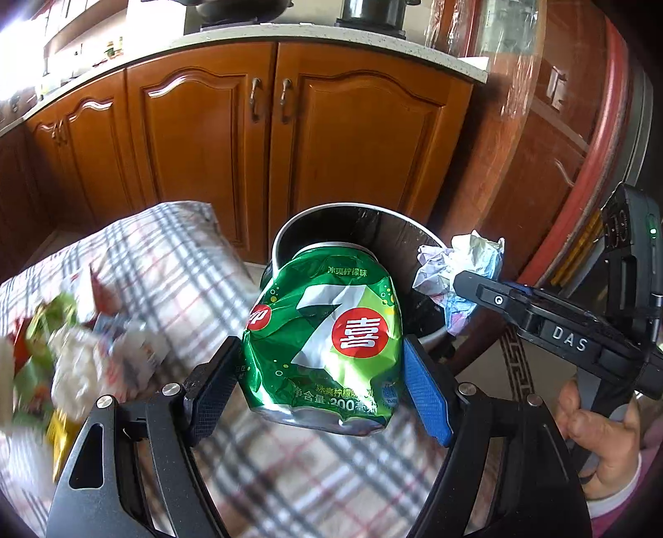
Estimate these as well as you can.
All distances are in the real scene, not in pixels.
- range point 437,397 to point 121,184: 1.013 metres.
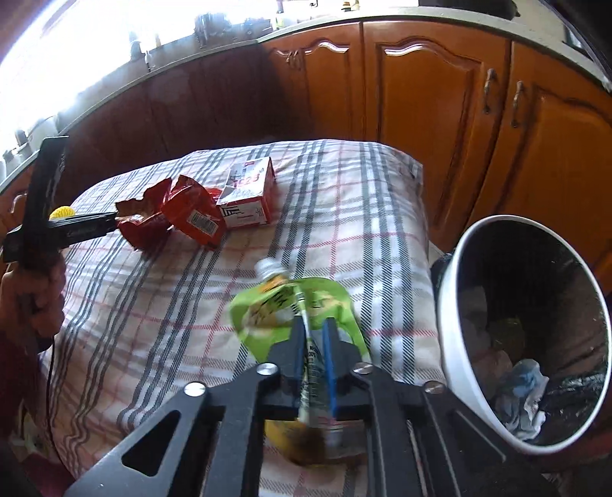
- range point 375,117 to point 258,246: 0.708 metres.
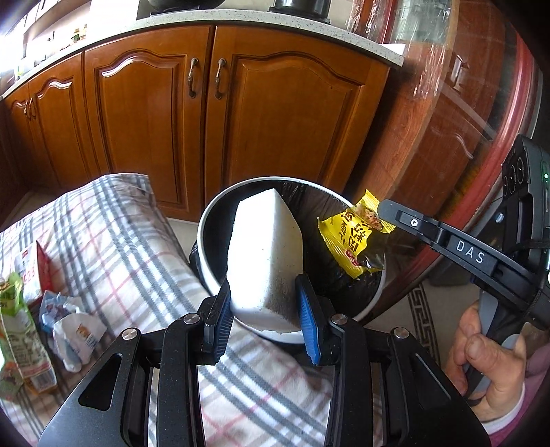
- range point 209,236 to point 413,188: 0.527 metres.
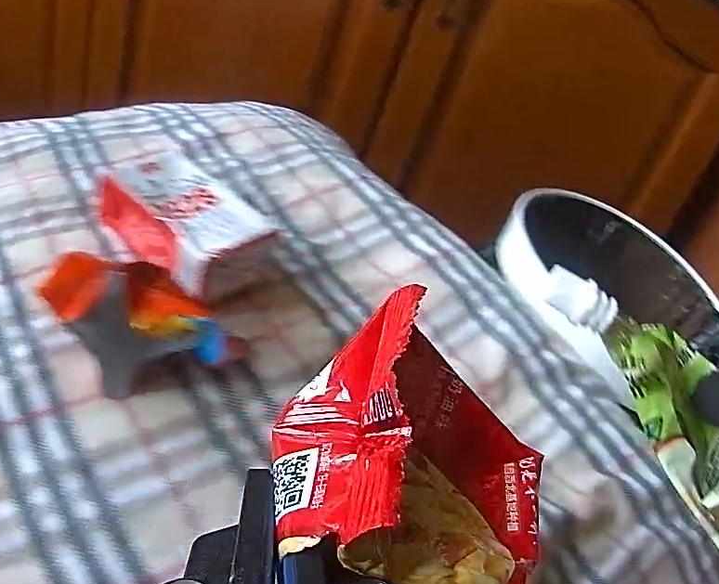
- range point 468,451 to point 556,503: 0.135 metres.
